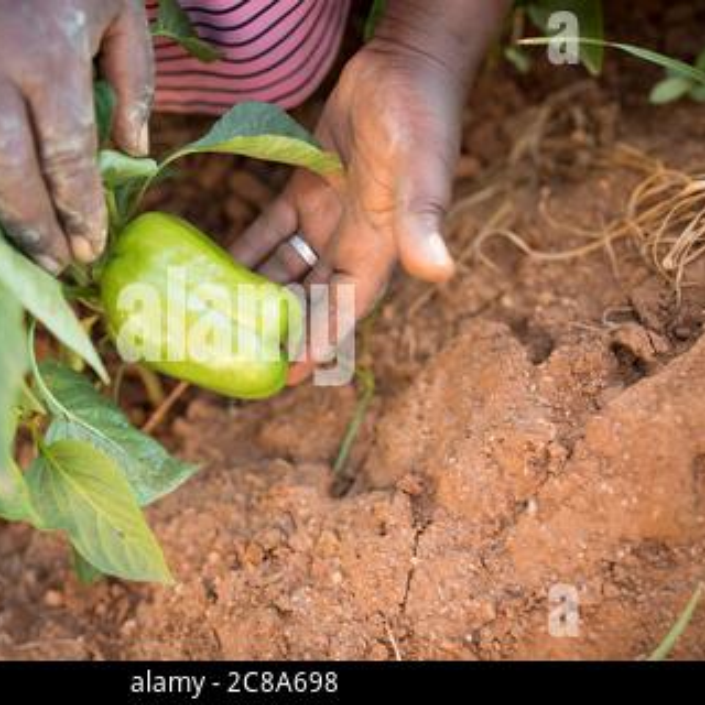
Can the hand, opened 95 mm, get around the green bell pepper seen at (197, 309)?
yep
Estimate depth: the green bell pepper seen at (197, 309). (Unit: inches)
30.1 in
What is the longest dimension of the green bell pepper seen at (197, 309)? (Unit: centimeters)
9.7 cm
